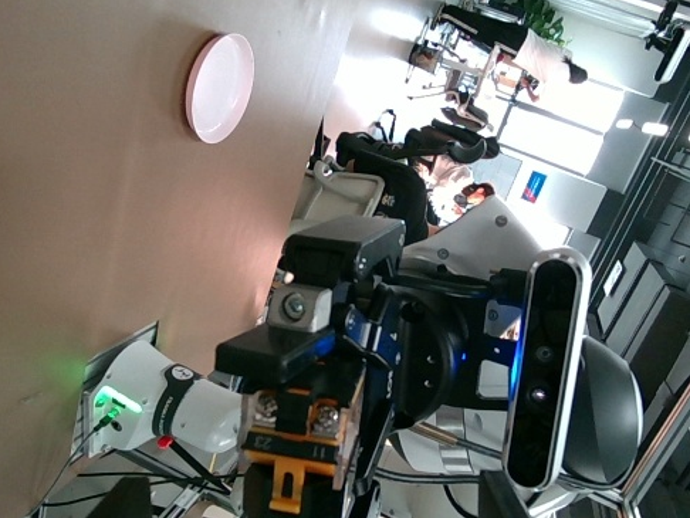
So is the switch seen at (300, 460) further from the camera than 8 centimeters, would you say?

yes

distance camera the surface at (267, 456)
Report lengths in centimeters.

roughly 14.4 centimeters

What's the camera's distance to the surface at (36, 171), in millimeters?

roughly 640 millimeters

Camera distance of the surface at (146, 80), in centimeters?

roughly 76.4 centimeters

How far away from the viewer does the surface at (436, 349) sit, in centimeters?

roughly 24.2 centimeters

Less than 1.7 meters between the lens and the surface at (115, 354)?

yes

